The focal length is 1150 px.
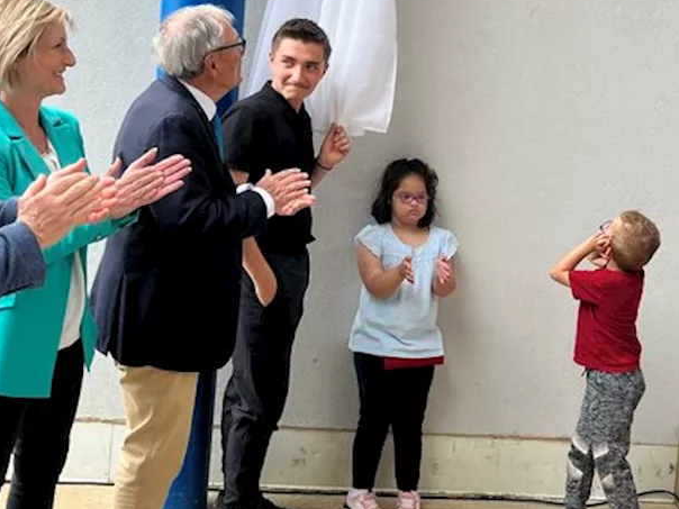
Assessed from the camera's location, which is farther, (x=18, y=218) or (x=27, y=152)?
(x=27, y=152)

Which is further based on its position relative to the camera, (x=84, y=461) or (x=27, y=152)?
(x=84, y=461)

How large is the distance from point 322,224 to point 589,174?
1.00m

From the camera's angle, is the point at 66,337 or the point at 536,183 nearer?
the point at 66,337

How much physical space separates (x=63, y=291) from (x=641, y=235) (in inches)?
73.7

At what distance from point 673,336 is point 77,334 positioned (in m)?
2.45

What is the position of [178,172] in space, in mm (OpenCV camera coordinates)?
(-329, -168, 2397)

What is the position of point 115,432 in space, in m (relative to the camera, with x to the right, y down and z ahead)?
(-0.79, 0.63, 4.11)

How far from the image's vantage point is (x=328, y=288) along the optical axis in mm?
4157

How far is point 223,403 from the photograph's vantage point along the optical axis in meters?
3.84

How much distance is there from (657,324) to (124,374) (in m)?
2.18

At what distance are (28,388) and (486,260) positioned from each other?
2.14 metres

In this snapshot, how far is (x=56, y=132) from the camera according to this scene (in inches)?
105

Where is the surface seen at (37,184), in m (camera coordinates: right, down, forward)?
(-0.50, -0.11, 1.96)

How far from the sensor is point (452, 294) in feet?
13.7

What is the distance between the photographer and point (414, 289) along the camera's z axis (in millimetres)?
3927

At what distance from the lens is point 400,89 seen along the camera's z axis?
413 centimetres

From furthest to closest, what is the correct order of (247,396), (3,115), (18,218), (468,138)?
1. (468,138)
2. (247,396)
3. (3,115)
4. (18,218)

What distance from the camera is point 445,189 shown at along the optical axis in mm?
4160

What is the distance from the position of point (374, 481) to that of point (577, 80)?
1620mm

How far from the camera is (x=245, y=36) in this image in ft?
13.2

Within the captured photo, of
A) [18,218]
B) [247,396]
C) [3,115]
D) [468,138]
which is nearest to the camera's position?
[18,218]

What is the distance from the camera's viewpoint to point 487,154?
416 cm
